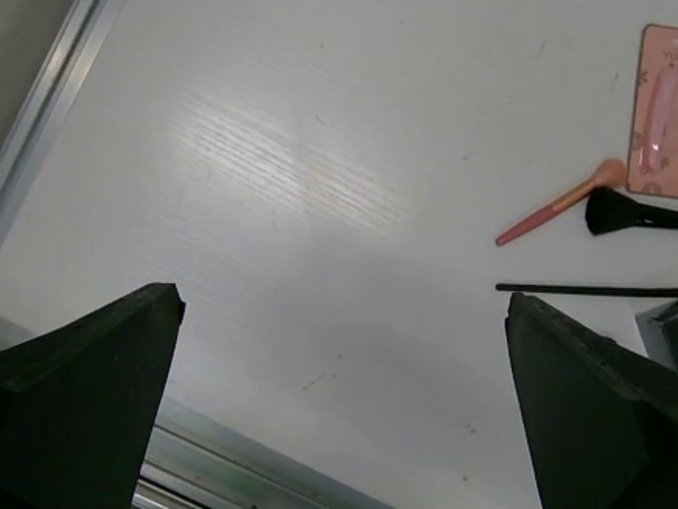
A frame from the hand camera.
(1) I need the approach-axis distance from the fingertips to the short black brush at (610, 212). Round it. Tell me briefly.
Solution: 0.24 meters.
(2) Exercise: find the lateral displacement from the fingertips to the short black brush at (610, 212). Round it. Tell me briefly.
Solution: My estimate is 0.20 meters right.
